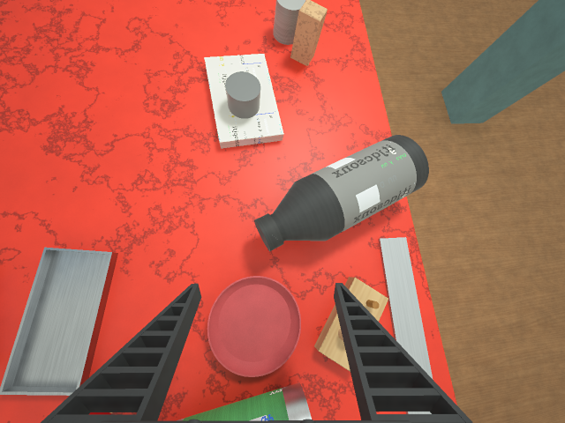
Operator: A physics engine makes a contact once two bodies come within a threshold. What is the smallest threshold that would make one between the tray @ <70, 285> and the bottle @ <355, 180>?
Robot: 4.9 in
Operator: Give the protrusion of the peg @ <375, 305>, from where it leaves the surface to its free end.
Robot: 0.5 in
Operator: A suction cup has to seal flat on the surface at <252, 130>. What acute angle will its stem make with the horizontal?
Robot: 90 degrees
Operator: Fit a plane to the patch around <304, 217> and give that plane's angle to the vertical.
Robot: 59 degrees
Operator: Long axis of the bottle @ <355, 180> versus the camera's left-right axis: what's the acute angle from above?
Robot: 28 degrees
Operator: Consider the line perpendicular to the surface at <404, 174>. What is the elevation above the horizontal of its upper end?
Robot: 65 degrees
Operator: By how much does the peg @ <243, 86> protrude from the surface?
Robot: 1.0 in
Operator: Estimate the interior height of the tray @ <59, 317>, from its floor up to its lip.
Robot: 0.3 in
